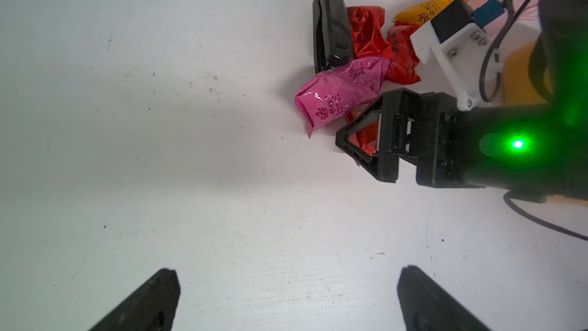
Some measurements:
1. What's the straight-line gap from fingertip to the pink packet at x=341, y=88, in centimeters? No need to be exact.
about 20 cm
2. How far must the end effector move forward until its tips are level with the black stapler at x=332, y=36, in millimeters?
about 223 mm
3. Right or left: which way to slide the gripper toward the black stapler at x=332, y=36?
right
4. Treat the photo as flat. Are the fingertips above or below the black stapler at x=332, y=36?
below
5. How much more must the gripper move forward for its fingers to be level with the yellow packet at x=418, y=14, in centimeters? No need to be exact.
about 29 cm
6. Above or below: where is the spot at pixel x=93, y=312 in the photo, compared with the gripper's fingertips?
below
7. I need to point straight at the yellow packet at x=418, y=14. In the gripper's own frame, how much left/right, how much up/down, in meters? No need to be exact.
0.17 m to the right; 0.09 m up
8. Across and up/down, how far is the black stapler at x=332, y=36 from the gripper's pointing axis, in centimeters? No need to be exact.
5 cm to the right; 7 cm up
